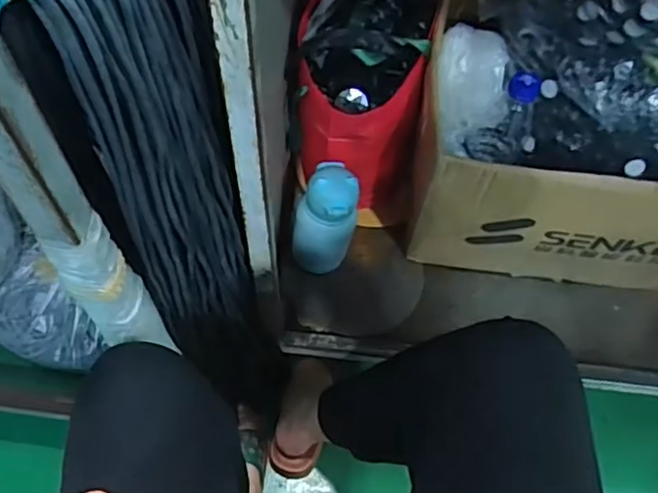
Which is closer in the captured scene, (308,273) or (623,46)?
(623,46)

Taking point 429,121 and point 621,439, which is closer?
point 429,121

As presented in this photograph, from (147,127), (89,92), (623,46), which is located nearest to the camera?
(89,92)

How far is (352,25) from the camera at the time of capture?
2.558 feet

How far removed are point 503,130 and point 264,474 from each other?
1.832 feet

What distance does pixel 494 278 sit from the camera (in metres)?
0.968

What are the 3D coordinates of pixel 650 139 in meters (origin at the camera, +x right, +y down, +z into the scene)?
(0.333, -0.109, 0.708)

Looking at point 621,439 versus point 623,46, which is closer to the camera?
point 623,46

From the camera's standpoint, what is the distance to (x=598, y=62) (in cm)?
71.5

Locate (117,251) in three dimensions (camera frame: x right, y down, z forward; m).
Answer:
(-0.156, 0.004, 0.448)

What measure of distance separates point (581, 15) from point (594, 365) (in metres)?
0.477

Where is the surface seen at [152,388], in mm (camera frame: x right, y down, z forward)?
(-133, 106, 450)

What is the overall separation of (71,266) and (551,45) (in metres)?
0.569

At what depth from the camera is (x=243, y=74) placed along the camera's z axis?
438 mm

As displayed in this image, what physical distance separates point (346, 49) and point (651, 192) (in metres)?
0.371

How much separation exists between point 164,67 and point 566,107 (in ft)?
1.598

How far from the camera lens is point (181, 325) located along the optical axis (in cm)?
61.7

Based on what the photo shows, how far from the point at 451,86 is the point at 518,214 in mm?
174

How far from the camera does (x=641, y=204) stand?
2.409ft

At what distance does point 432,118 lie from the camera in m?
0.760

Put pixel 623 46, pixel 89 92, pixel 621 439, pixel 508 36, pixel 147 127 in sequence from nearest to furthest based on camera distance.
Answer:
pixel 89 92 < pixel 147 127 < pixel 623 46 < pixel 508 36 < pixel 621 439

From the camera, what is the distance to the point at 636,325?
93.8 cm

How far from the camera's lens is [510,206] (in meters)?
0.778
